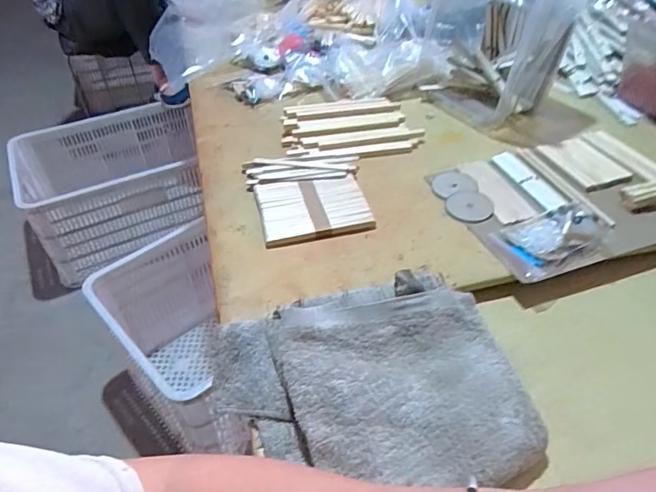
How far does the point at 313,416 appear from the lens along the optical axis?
369 mm

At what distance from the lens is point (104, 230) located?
1443mm

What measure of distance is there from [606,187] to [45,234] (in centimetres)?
138.8

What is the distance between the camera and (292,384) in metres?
0.381

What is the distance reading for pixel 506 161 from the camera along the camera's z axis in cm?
64.6

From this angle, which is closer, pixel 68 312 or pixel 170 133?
pixel 68 312

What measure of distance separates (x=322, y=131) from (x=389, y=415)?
0.429 metres

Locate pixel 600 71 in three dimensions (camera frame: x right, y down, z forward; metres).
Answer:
(0.451, -0.290, 0.816)

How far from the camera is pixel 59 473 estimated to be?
0.270 meters

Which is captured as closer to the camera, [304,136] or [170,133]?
[304,136]

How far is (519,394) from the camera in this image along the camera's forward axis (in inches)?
15.15

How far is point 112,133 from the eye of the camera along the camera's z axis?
161.1cm

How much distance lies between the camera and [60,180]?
165.4cm

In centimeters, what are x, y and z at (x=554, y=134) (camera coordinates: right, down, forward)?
(33.3, -16.4, 72.3)

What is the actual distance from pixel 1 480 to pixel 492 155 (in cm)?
61.7

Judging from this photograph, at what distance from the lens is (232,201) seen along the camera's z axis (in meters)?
0.594

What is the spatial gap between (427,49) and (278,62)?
0.842 feet

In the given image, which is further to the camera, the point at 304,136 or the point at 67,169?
the point at 67,169

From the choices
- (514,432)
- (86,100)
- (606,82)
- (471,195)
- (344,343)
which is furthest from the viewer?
(86,100)

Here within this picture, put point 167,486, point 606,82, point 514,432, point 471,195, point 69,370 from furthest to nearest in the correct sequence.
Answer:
point 69,370 > point 606,82 > point 471,195 > point 514,432 > point 167,486

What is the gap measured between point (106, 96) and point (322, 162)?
1.913 m

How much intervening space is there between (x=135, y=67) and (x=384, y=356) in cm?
195.2

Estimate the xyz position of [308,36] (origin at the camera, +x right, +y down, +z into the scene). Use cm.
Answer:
(-3.7, -39.1, 91.8)
